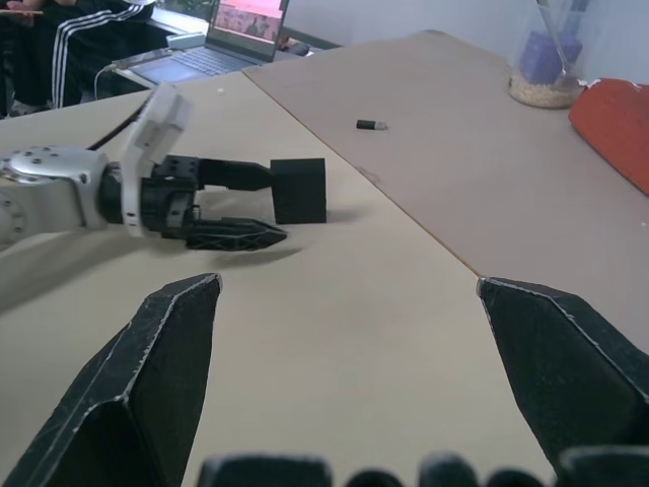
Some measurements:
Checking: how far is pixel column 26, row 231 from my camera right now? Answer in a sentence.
The camera is separated from pixel column 26, row 231 by 10.9 in.
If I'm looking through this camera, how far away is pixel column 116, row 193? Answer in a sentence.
From the lens, pixel column 116, row 193 is about 11.5 in away.
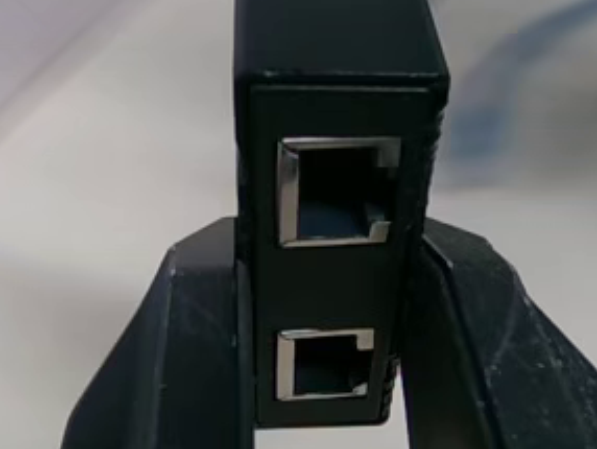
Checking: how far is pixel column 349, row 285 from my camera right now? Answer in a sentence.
The camera is separated from pixel column 349, row 285 by 3.4 in.
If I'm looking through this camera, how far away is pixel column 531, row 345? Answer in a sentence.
From the lens, pixel column 531, row 345 is about 2.8 in away.
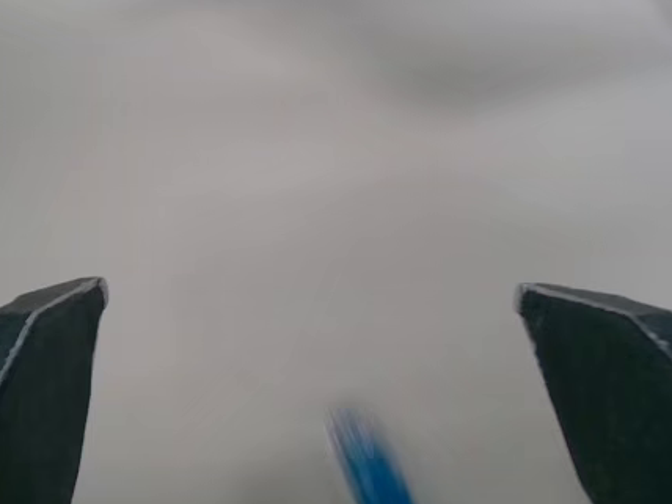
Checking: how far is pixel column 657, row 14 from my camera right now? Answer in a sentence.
The camera is separated from pixel column 657, row 14 by 8.9 in.
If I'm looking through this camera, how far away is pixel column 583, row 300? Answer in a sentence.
From the lens, pixel column 583, row 300 is about 3.4 in away.
